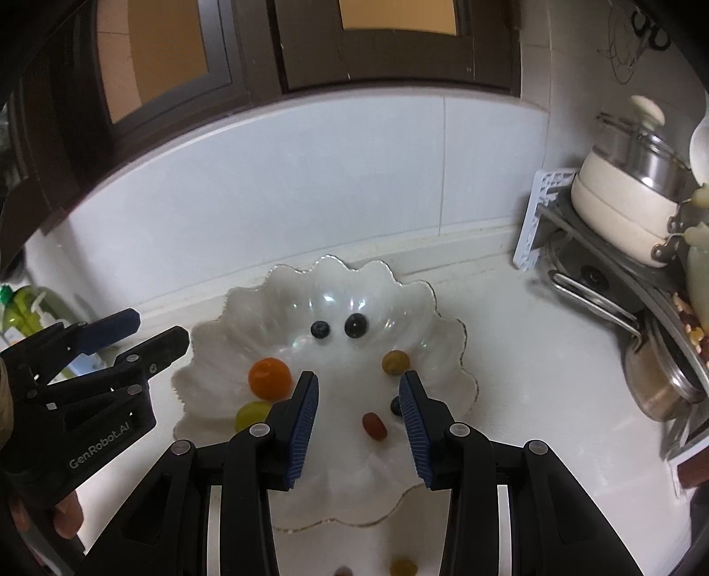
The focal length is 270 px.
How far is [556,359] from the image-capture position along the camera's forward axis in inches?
10.58

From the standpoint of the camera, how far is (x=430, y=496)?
0.194 meters

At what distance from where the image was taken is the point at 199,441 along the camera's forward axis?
7.67 inches

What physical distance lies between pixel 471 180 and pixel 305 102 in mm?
234

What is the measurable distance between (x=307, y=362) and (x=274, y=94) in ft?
1.076

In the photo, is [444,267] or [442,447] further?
[444,267]

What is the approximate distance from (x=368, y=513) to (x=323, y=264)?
26.5cm

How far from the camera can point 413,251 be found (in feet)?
1.219

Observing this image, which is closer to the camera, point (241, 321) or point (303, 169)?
point (303, 169)

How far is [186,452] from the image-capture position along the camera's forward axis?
0.061 metres

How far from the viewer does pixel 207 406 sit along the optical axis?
0.770 ft

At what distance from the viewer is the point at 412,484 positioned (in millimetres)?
160

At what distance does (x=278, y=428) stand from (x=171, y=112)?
461 millimetres

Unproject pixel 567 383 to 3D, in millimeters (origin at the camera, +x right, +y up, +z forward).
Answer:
(247, -93, 244)

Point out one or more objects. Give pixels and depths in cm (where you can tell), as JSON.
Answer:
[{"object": "yellow fruit", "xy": [403, 567]}, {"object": "scalloped bowl", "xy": [448, 381], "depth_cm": 22.5}]

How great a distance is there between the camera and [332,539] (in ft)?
0.570

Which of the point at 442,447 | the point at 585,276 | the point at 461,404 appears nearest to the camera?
the point at 442,447

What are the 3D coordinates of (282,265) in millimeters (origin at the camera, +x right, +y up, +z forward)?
(-92, 48, 322)
